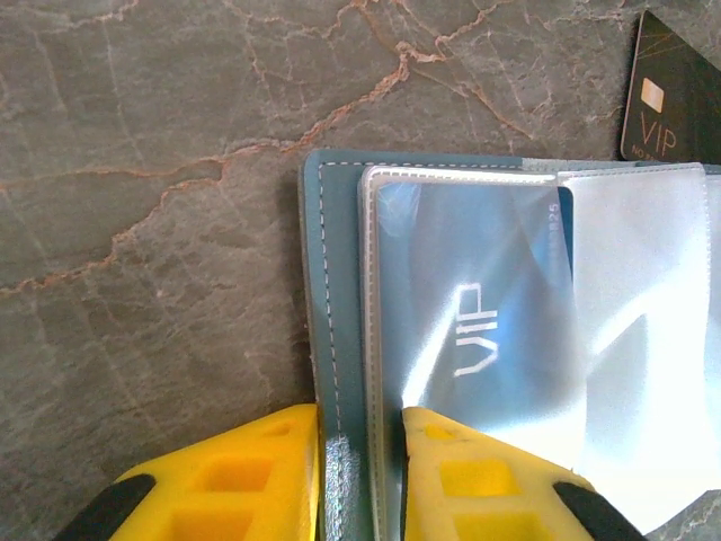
The gap from the gripper tips to the black VIP card located at (x=671, y=124) is around 149 mm.
